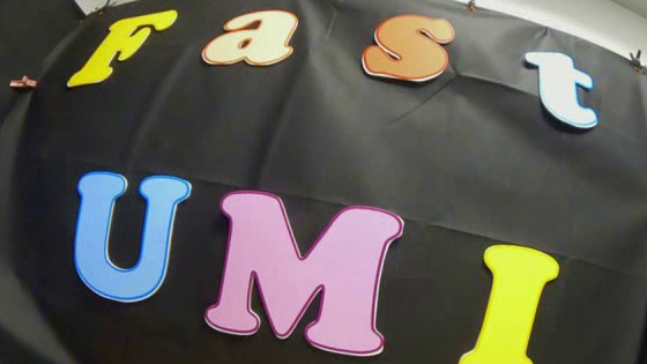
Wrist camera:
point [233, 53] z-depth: 86.7 cm
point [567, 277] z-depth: 60.0 cm
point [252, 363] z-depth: 64.8 cm
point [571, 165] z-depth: 67.9 cm
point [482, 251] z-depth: 63.9 cm
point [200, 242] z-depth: 72.3 cm
